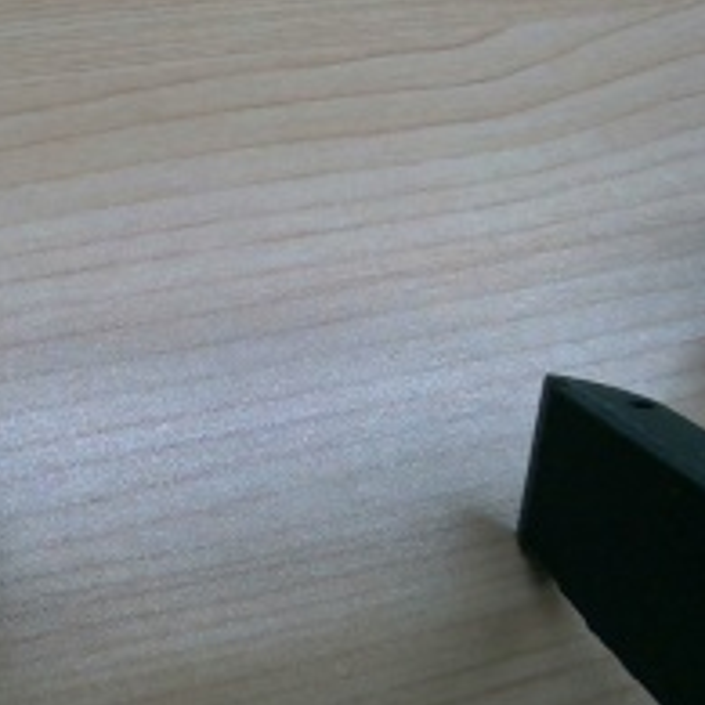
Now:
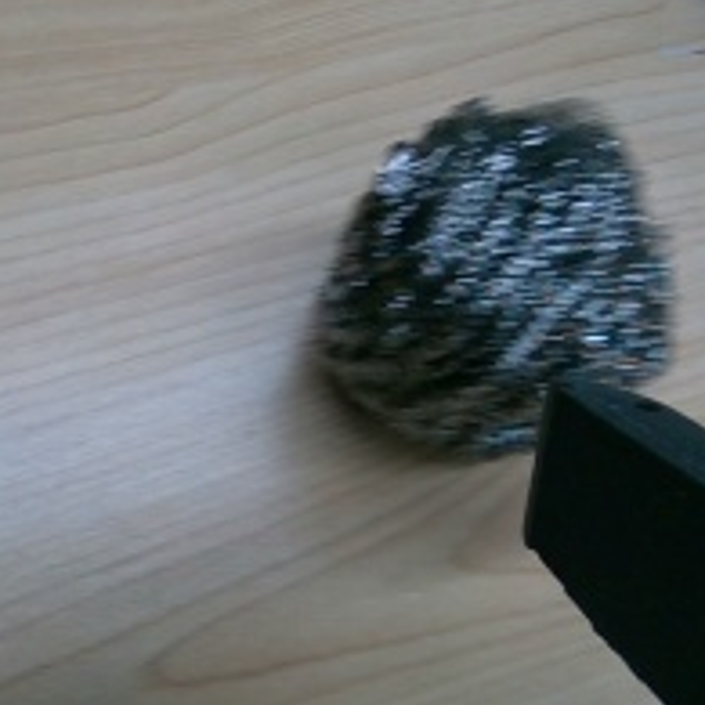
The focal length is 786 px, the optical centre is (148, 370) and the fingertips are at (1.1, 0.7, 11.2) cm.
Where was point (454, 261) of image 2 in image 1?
out of view
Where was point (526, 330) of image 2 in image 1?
out of view
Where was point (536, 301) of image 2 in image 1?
out of view
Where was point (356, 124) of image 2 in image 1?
out of view
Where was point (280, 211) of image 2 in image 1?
[673, 194]
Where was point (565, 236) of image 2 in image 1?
out of view
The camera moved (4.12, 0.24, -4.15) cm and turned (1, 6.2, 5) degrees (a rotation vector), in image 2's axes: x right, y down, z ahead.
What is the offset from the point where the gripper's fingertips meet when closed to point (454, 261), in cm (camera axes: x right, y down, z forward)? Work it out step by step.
Same point in image 1: out of view, so can't triangulate
Depth ~ 12.1 cm
Right of the camera = (x - centre x) * depth / focal length = (454 - 148) * 12.1 / 786 = 4.7 cm
Down from the camera = (y - centre y) * depth / focal length = (261 - 370) * 12.1 / 786 = -1.7 cm
Offset = (right, down, depth) - fingertips = (4.7, -1.7, 12.1) - (1.1, 0.7, 11.2) = (3.6, -2.4, 0.9) cm
Is that point where the fingertips would close? no
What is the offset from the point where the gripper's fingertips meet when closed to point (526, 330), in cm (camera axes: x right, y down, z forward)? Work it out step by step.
Same point in image 1: out of view, so can't triangulate
Depth ~ 12.0 cm
Right of the camera = (x - centre x) * depth / focal length = (526 - 148) * 12.0 / 786 = 5.8 cm
Down from the camera = (y - centre y) * depth / focal length = (330 - 370) * 12.0 / 786 = -0.6 cm
Offset = (right, down, depth) - fingertips = (5.8, -0.6, 12.0) - (1.1, 0.7, 11.2) = (4.7, -1.3, 0.8) cm
Is that point where the fingertips would close? maybe
